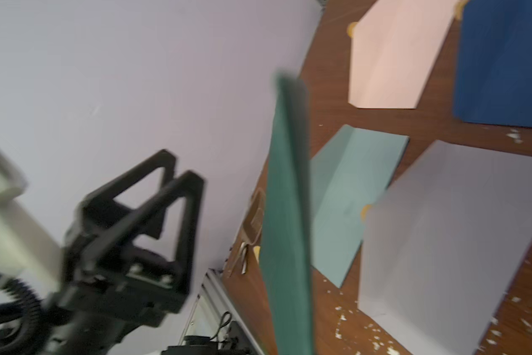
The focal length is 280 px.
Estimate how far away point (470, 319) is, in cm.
29.2
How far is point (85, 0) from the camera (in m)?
0.510
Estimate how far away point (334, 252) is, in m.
0.463
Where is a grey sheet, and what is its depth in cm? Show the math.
Position in the image: (454, 222)
Edge pixels: (374, 205), (513, 277)
Span in the image = sqrt((513 - 374)**2 + (277 - 205)**2) = 157 px
Physical span ~ 18.7 cm
Depth = focal length * physical span / span in the image = 280 * 18.7 / 157 = 33.4 cm
